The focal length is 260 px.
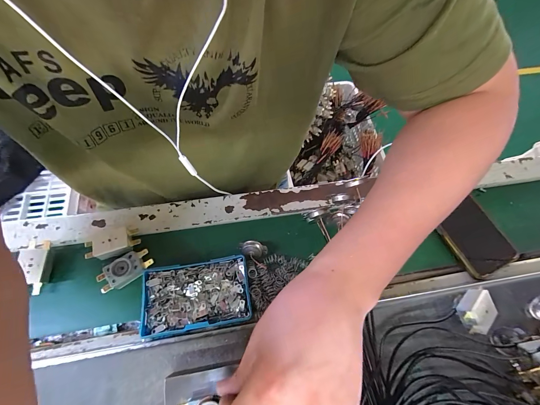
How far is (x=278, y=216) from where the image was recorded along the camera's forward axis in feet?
1.15

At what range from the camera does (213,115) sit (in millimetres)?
269

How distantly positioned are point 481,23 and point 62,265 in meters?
0.46

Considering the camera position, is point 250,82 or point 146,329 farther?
point 146,329

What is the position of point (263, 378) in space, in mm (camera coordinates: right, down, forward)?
(-4, 107, 157)

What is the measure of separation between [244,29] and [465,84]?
17.4cm

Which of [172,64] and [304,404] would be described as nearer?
[304,404]

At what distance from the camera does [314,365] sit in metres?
0.16

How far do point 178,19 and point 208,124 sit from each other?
108mm

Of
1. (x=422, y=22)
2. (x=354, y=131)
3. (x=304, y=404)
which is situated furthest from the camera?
(x=354, y=131)

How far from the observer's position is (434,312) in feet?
0.91

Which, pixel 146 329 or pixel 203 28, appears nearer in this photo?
pixel 203 28

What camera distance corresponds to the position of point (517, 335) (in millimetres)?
257

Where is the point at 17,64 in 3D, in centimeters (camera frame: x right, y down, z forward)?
(-17.7, -9.7, 18.1)

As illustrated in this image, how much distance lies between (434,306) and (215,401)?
0.24 metres

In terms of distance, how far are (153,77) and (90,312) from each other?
266mm

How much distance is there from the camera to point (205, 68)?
21.3cm

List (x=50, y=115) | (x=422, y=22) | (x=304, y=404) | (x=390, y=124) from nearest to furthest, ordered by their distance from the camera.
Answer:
1. (x=304, y=404)
2. (x=422, y=22)
3. (x=50, y=115)
4. (x=390, y=124)

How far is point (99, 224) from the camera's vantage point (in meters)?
0.33

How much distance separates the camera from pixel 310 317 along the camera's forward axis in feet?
0.57

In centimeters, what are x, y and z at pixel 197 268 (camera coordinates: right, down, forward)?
(-8.5, 7.6, 30.0)

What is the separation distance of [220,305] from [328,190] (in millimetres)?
209

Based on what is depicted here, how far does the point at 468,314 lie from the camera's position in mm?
252
